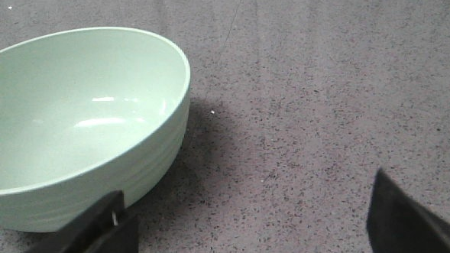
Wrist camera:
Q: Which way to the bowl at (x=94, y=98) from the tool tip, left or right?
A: Horizontally, the bowl at (x=94, y=98) is offset from the gripper to the left.
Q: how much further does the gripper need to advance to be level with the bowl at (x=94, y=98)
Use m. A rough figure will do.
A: The approach depth from the fingertips to the bowl at (x=94, y=98) is about 0.26 m.
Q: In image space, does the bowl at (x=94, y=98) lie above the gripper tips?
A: Yes.
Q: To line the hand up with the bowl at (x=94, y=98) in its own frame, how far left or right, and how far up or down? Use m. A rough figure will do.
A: To center the bowl at (x=94, y=98) on the tool axis, the gripper moves 0.15 m left and 0.05 m down.
